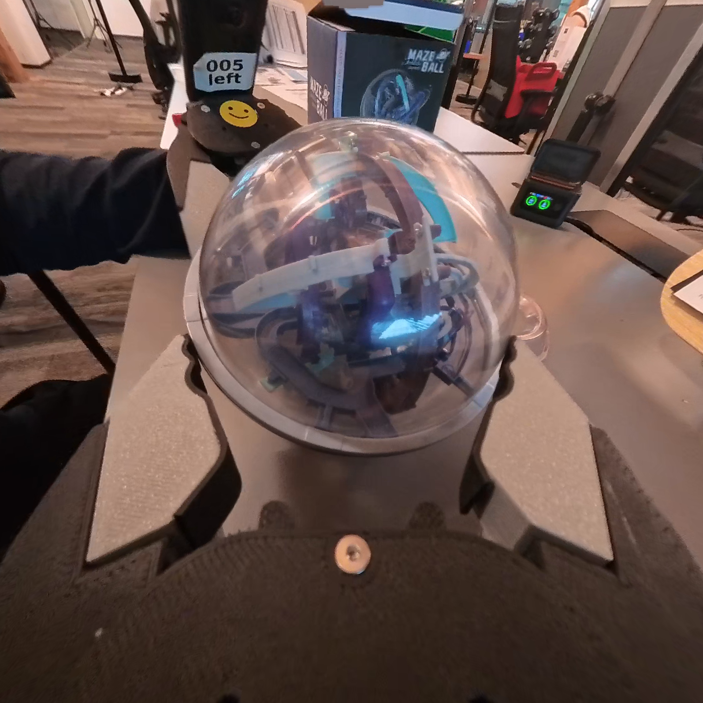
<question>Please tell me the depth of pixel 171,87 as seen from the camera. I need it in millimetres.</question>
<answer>3030 mm</answer>
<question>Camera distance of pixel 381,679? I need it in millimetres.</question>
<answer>38 mm</answer>
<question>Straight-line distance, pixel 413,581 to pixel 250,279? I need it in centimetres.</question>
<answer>10.0 cm</answer>
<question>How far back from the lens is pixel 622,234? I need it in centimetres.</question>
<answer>44.6 cm</answer>
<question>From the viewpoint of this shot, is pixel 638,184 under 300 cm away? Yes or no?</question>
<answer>yes</answer>
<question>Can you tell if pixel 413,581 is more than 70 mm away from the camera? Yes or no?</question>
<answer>no</answer>
